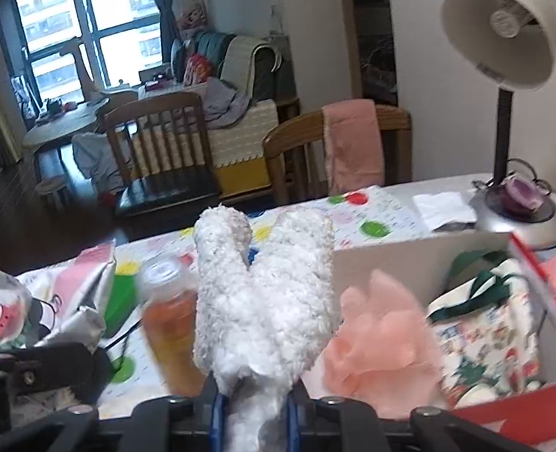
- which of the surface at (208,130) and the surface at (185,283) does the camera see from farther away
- the surface at (208,130)
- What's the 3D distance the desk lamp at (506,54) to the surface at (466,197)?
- 33.0cm
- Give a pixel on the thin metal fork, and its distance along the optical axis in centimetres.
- can't see any thin metal fork
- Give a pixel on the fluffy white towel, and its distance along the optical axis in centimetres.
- (265,289), 13.3cm
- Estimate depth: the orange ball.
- not found
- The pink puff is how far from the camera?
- 36.7cm
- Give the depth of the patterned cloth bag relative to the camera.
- 39.1cm
